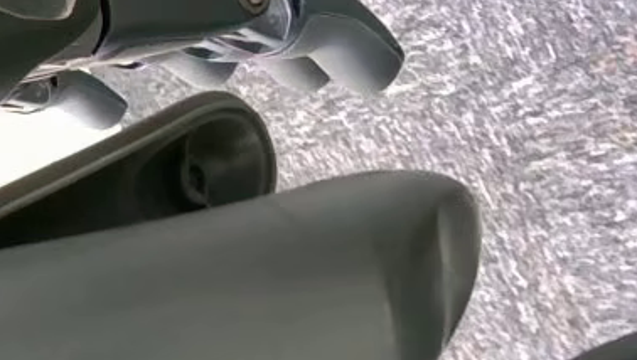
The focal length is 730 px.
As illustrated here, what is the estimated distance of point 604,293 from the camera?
2.806 feet

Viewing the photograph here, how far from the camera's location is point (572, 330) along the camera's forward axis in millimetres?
905

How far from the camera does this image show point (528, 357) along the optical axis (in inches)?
38.07

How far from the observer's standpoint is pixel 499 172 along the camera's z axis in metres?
0.86

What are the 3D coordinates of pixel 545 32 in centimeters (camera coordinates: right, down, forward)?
(20.9, -13.6, 75.5)

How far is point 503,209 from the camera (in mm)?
881

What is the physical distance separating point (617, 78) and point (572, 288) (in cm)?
26.0

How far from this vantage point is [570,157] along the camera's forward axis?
80.1 centimetres

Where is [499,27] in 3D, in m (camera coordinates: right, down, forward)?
(0.173, -0.147, 0.779)

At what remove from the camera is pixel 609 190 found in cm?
79.4

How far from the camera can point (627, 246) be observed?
2.666ft

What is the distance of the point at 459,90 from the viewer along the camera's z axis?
0.84 m

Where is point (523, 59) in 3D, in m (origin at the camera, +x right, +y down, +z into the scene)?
(0.197, -0.116, 0.781)
